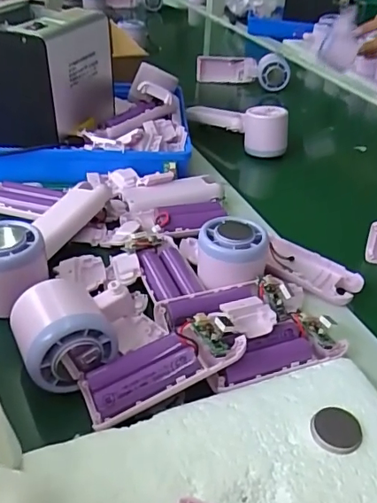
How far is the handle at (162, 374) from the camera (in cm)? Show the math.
Edges: (88, 413), (243, 335)
Physical span ≈ 11.1 cm
Span in pixels = sqrt((243 - 88)^2 + (413 - 335)^2) = 174 px
Focal length ≈ 510 px
Depth = focal length * physical span / span in pixels = 510 * 11.1 / 174 = 32.5 cm
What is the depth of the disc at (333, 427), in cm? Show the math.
Edges: (310, 431), (362, 431)
Physical span ≈ 3.1 cm
Span in pixels = 362 - 310 = 52 px
Depth = focal length * physical span / span in pixels = 510 * 3.1 / 52 = 30.4 cm
